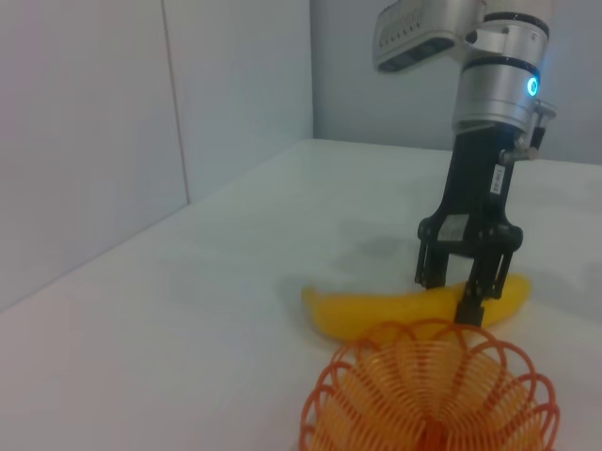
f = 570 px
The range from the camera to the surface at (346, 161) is 864 millimetres.
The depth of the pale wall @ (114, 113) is 571 millimetres.
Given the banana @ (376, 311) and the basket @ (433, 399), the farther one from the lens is the banana.
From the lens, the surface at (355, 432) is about 323 millimetres away.
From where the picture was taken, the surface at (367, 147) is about 926 millimetres away.
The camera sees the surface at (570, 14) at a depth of 788 millimetres.
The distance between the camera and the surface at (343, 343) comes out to 437 millimetres.
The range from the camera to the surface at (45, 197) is 515 millimetres.
